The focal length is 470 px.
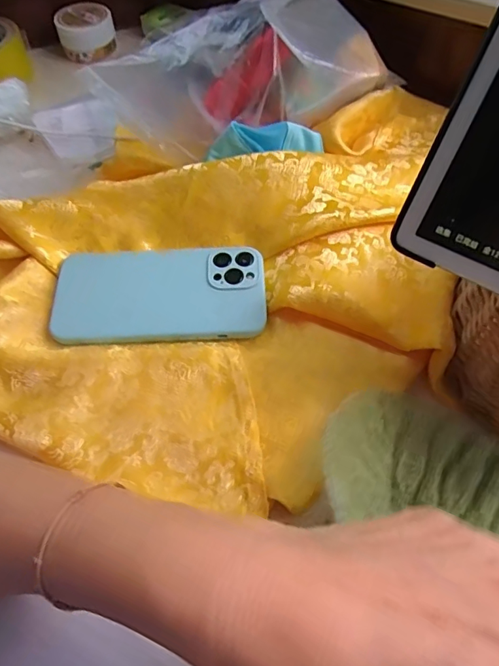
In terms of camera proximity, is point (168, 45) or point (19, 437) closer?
point (19, 437)

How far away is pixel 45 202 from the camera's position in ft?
1.271

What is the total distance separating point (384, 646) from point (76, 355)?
271mm

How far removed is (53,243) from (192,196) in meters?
0.121

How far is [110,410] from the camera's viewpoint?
31.4 cm

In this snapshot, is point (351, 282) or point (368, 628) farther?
point (351, 282)

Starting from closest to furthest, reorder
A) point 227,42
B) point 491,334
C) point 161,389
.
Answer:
point 491,334 < point 161,389 < point 227,42

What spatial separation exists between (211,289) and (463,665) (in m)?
0.285

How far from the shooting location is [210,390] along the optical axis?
32.6cm

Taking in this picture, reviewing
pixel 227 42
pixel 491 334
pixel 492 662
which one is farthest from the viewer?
pixel 227 42

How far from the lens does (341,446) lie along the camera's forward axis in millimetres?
240

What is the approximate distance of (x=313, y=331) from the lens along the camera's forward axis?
345 millimetres

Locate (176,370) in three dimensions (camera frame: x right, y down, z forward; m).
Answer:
(-0.051, 0.026, 0.331)

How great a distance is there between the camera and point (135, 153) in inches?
16.89

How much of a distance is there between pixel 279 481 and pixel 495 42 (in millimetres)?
246

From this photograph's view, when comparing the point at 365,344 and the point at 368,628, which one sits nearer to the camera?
the point at 368,628

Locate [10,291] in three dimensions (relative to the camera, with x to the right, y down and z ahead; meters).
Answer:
(-0.184, -0.032, 0.358)

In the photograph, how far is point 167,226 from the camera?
0.395 m

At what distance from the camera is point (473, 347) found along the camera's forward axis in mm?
302

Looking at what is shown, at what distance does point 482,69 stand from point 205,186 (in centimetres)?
23.2

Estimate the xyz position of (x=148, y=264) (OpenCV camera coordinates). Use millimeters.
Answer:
(-81, -55, 378)

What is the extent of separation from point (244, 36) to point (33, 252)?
248mm

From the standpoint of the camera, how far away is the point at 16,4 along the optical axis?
0.549 m
